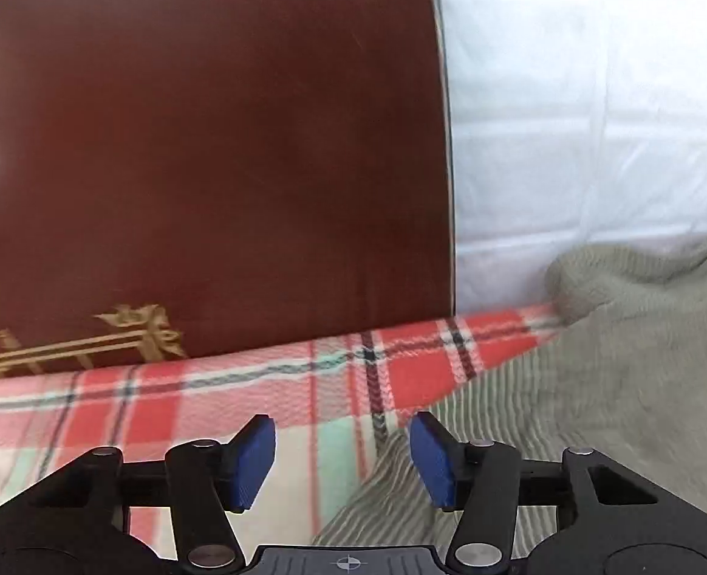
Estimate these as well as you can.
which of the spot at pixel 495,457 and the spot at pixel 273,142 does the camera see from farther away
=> spot at pixel 273,142
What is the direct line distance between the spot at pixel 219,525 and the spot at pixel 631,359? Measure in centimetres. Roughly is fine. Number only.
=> 21
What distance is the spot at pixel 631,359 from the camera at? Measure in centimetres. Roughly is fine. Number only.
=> 19
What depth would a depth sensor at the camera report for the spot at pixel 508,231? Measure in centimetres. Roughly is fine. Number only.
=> 23
